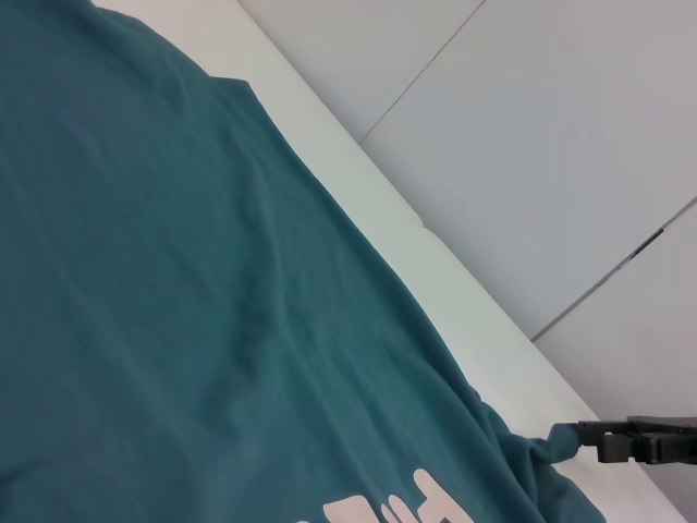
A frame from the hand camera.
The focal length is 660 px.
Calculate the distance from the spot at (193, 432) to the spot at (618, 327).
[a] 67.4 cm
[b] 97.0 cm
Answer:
a
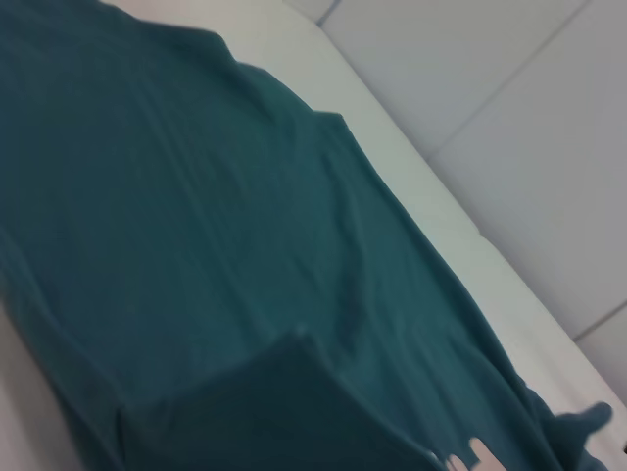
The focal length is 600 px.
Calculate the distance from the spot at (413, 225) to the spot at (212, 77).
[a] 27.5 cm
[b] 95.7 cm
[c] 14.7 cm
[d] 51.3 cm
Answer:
a
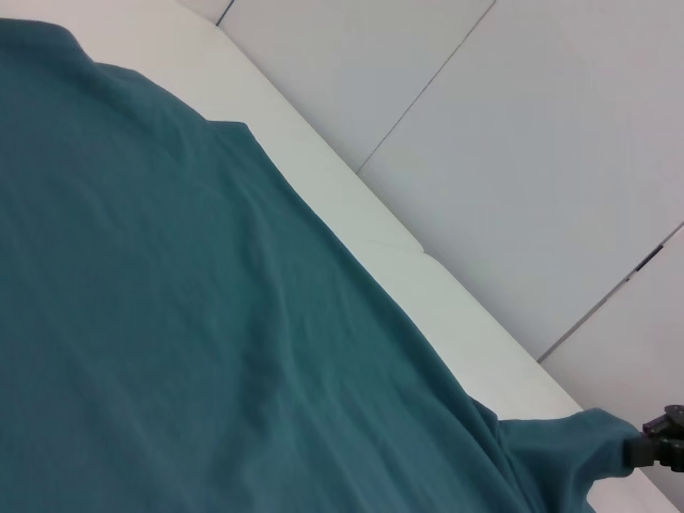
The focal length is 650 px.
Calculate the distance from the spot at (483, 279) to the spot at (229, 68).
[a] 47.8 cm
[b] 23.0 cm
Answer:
a
